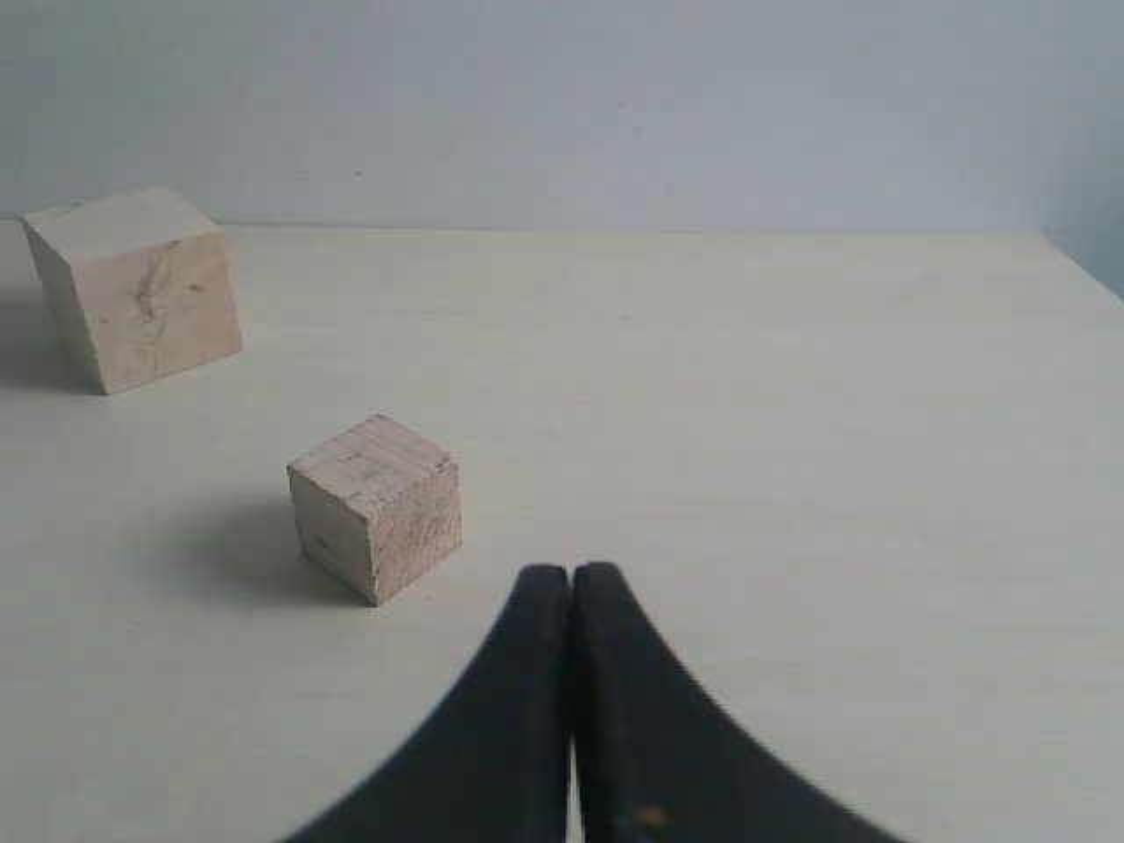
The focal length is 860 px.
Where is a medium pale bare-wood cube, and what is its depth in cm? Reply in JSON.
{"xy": [130, 264], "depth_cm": 45.2}
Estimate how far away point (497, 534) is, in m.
0.395
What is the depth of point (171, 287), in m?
0.472
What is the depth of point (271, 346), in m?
0.525
